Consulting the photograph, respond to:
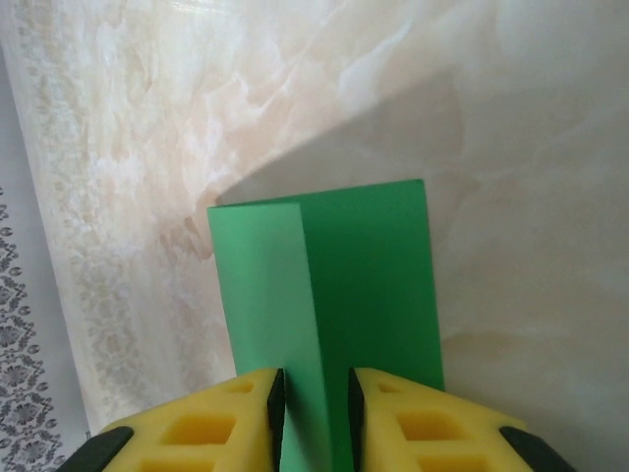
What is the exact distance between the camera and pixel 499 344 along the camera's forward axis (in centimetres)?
7.6

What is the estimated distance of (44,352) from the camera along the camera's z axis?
0.58 metres

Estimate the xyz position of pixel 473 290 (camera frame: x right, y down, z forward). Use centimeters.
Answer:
(3.2, 1.0, 7.8)

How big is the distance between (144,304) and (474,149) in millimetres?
231

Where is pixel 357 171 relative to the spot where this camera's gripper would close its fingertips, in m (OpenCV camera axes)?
(0.010, -0.052, 0.002)

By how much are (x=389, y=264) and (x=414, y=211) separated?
0.040ft

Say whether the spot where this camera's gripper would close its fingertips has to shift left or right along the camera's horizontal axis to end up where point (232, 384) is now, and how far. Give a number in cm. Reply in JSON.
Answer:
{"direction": "left", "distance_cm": 1.8}

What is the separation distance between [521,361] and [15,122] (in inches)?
28.30

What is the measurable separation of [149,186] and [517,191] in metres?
0.18

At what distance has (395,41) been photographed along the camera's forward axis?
0.265ft

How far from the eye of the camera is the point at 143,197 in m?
0.21

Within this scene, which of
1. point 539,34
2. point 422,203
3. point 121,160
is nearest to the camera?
point 539,34

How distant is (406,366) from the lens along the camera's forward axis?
0.278ft

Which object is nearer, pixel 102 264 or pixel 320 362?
pixel 320 362

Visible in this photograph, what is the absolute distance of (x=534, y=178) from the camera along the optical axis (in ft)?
0.22

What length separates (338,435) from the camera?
8.1cm

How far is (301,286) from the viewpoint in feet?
0.26

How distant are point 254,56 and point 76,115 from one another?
0.24 m

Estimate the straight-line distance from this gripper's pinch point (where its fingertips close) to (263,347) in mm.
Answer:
22

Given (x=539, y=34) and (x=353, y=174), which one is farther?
(x=353, y=174)

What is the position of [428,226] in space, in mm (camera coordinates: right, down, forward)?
(25, -3, 83)

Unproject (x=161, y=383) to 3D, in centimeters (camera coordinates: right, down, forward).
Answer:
(-10.0, 9.4, 25.2)

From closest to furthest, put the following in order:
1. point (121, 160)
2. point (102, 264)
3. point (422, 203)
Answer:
1. point (422, 203)
2. point (121, 160)
3. point (102, 264)

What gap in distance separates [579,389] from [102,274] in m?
0.34

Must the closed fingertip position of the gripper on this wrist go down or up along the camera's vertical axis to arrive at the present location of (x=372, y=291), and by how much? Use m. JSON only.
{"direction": "up", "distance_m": 0.025}

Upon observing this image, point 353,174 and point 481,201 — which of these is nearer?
point 481,201

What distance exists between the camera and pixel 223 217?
0.419 feet
